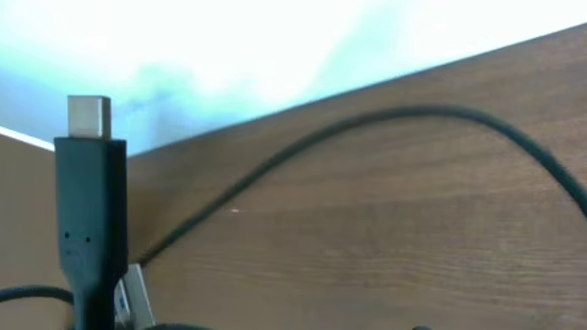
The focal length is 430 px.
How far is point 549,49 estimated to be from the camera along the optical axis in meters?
0.403

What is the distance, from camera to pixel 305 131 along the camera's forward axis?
580 mm

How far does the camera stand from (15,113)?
813 millimetres

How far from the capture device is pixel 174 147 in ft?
2.650

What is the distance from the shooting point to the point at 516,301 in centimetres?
34.9

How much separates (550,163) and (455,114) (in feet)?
0.340

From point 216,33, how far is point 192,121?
0.853ft

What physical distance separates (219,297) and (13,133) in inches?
26.16

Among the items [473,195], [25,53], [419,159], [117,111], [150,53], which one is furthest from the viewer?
[117,111]

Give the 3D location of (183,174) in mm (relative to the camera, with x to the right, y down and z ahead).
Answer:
(-196, 17, 755)

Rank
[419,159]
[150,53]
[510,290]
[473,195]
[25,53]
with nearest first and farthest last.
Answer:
1. [510,290]
2. [473,195]
3. [419,159]
4. [150,53]
5. [25,53]

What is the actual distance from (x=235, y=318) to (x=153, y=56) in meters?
0.356

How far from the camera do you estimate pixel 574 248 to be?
0.335 m

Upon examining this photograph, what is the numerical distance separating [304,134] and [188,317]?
12.38 inches

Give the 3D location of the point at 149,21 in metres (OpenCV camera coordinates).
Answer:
(-0.163, -0.161, 0.484)

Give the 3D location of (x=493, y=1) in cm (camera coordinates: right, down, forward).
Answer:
(17.2, -14.0, 38.5)

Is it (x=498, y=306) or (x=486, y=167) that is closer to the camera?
(x=498, y=306)

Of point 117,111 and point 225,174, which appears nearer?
point 225,174

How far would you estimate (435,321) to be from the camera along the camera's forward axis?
0.384 meters

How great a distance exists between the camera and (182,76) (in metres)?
0.588

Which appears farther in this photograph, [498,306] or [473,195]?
[473,195]

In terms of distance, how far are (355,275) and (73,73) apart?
49.5 centimetres

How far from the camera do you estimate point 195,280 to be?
633 mm
